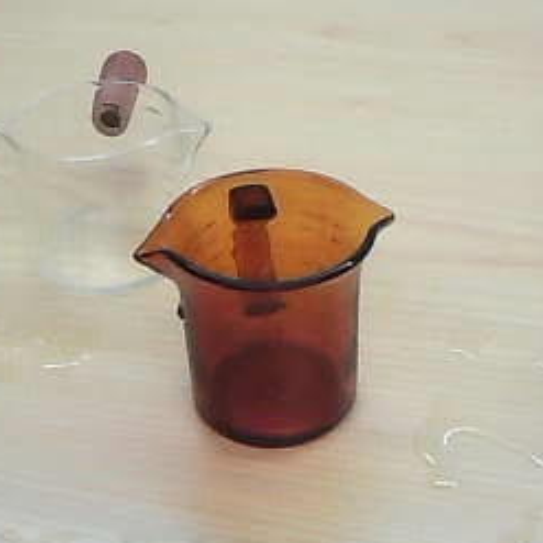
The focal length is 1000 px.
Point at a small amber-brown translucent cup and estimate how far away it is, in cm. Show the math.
Position in the image: (262, 247)
Edge pixels: (222, 430), (277, 170)
Apparent span = sqrt((277 - 222)^2 + (430 - 170)^2) = 266 px
Actual span ≈ 7.6 cm
Depth = focal length * actual span / apparent span = 1000 * 7.6 / 266 = 28.6 cm
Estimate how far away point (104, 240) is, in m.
0.352
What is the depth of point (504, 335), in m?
0.321
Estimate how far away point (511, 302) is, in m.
0.335
